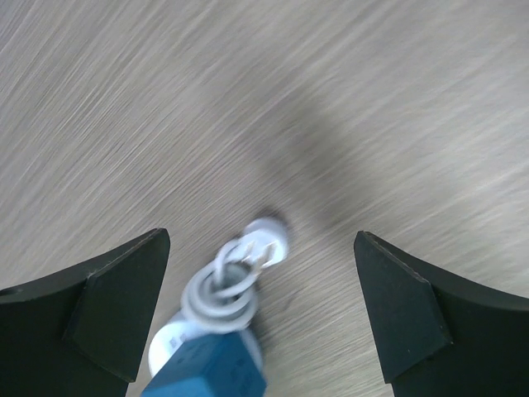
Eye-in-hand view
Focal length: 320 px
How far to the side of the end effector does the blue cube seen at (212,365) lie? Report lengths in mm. 33 to the left
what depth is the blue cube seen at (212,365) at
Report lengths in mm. 216
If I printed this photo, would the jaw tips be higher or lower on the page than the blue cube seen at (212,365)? higher
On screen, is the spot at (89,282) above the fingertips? no
